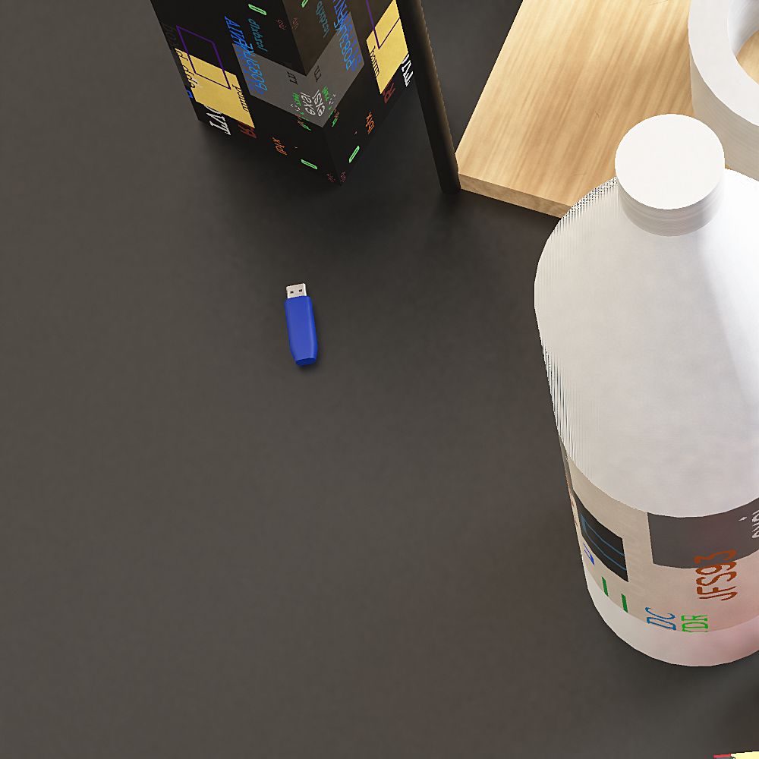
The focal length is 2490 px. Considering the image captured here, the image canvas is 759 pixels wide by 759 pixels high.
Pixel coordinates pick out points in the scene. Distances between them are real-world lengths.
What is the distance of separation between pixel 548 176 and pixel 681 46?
8.2cm

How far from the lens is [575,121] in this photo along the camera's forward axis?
103.8cm

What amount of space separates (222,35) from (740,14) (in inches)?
8.38

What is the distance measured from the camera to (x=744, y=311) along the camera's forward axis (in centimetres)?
71.9

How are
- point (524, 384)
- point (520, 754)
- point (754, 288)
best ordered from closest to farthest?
point (754, 288)
point (520, 754)
point (524, 384)

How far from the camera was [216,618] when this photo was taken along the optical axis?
0.982m

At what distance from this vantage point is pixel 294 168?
41.86 inches

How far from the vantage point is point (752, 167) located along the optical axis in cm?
100.3

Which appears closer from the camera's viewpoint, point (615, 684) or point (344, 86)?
point (615, 684)

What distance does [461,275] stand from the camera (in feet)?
3.381

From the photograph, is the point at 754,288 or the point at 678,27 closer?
the point at 754,288

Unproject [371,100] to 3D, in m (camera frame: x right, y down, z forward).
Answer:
(-0.003, -0.117, 1.044)

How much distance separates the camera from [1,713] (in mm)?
978

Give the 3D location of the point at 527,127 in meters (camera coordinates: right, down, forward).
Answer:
(0.062, -0.105, 1.040)

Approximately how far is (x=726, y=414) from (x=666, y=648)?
8.53 inches

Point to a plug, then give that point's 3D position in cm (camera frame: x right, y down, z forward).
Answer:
(300, 325), at (-3.2, -2.2, 102.3)

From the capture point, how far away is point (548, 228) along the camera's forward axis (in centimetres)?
103.4

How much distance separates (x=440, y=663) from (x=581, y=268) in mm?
274
